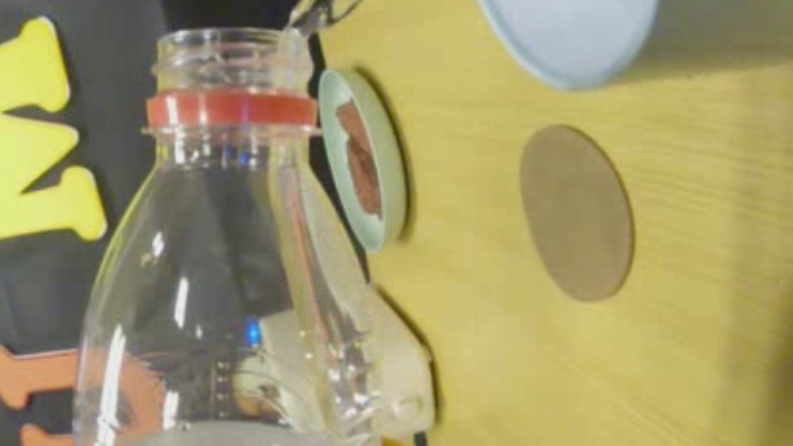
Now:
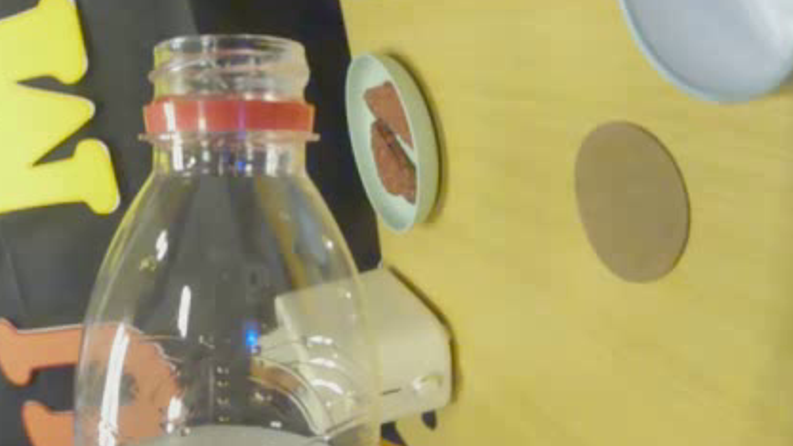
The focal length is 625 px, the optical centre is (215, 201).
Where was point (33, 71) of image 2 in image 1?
[18, 100]
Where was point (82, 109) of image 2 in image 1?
[67, 137]
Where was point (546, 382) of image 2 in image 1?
[514, 405]
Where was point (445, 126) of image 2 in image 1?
[408, 141]
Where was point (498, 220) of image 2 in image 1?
[461, 236]
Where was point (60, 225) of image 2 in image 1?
[49, 252]
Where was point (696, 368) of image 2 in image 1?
[651, 395]
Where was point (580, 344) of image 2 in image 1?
[541, 365]
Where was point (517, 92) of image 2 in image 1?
[466, 101]
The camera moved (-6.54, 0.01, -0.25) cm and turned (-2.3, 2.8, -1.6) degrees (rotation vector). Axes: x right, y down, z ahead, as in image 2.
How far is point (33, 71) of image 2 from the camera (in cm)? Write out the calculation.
Match in image 1: (18, 100)
Lens distortion: too large to triangulate
Depth by eye ≈ 84.9 cm
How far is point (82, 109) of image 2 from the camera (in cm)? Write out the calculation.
Match in image 1: (67, 137)
Lens distortion: too large to triangulate
Depth by eye ≈ 85.7 cm
